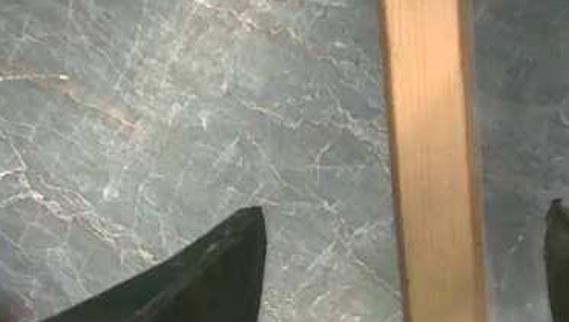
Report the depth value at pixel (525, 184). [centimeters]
It's 20.8cm away.
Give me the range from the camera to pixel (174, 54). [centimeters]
Approximately 22.9cm.
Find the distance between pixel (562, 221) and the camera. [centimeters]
The camera is 12.6cm from pixel (562, 221).
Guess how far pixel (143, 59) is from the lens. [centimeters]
Pixel (143, 59) sits about 23.2cm away.
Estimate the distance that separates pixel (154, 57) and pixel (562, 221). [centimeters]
I get 15.0cm.
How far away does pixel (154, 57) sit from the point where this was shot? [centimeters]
That's 23.1cm.
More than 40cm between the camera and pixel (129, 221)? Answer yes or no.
no
